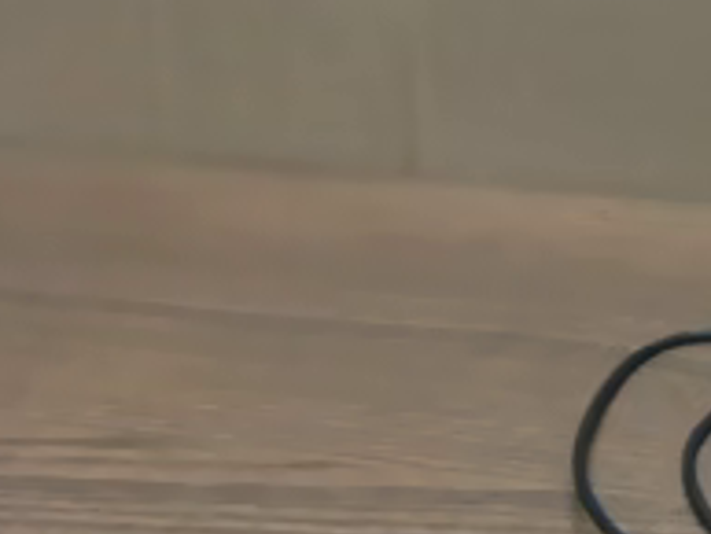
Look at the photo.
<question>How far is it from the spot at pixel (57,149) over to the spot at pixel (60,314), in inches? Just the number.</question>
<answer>7.8</answer>
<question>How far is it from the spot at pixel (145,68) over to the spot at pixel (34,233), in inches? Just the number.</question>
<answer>4.9</answer>
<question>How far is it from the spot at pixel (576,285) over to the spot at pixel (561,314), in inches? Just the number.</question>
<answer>1.0</answer>
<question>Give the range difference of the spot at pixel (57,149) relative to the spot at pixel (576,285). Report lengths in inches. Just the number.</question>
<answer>6.8</answer>
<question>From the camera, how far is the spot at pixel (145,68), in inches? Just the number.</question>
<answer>26.8</answer>
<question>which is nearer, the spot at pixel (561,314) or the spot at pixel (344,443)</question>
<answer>spot at pixel (344,443)</answer>
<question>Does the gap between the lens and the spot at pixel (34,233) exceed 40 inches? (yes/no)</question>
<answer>No</answer>
